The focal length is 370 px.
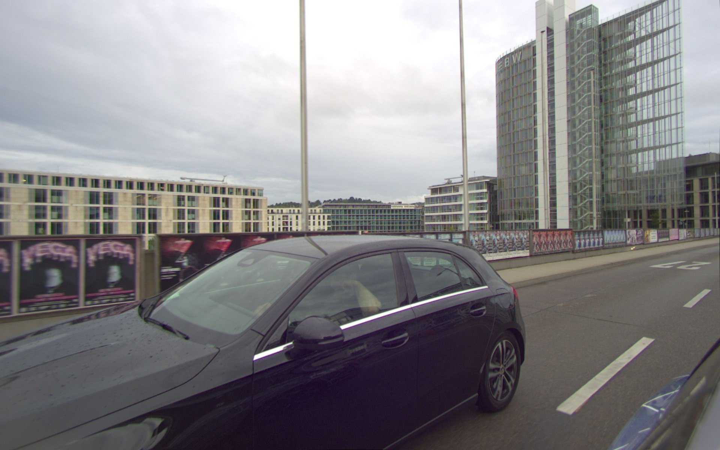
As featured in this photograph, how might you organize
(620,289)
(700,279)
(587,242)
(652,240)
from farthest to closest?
(652,240) > (587,242) > (700,279) > (620,289)

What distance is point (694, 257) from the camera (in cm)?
1721

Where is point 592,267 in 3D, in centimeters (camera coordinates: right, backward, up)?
(791, -1241, -149)

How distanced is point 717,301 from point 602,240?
37.7 ft

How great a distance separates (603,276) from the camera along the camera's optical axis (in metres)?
10.8

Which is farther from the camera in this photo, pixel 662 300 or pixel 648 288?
pixel 648 288

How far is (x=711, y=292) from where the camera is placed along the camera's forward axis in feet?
26.8

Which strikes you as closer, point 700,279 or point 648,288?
point 648,288

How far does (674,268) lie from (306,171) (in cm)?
1353

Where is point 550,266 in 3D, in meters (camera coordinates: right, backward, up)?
(6.46, -12.32, -1.44)

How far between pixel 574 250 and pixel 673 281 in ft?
18.9

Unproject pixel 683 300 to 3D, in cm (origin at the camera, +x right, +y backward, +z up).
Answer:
(643, -729, -151)

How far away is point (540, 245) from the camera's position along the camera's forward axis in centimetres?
1320

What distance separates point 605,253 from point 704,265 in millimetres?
3921

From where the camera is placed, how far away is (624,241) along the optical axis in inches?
781

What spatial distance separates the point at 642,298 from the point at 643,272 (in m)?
5.40

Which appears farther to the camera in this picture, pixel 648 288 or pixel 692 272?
pixel 692 272

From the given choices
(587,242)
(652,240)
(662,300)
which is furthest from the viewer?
(652,240)

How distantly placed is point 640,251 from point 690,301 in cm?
1394

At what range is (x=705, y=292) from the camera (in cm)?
822

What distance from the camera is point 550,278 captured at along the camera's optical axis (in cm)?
1031

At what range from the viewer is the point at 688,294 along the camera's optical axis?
26.5ft

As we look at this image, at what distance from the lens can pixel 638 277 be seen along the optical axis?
1062 cm
